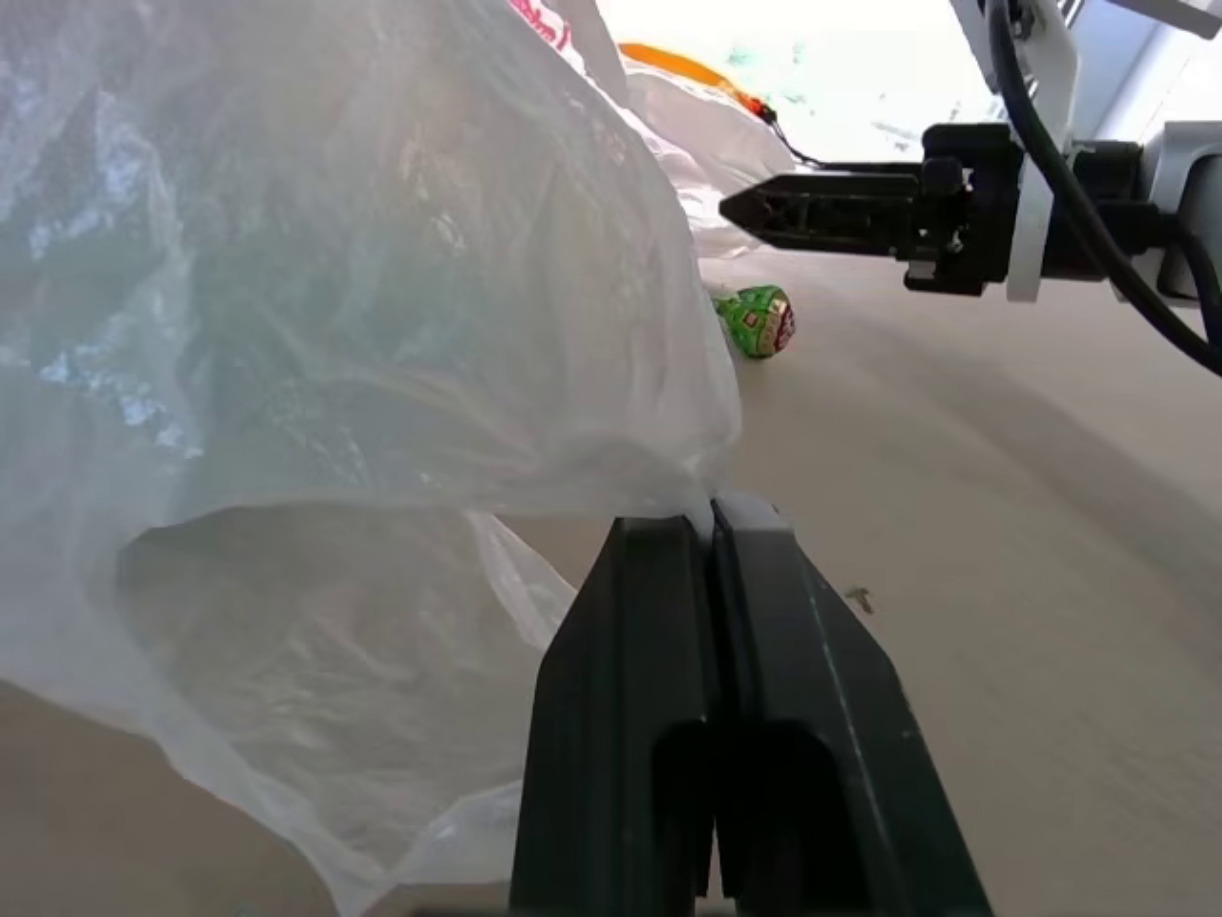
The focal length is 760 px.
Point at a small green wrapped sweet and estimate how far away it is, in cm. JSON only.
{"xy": [758, 321], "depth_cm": 25.9}
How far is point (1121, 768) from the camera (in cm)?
14.3
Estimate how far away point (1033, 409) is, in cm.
27.8
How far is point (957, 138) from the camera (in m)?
0.252
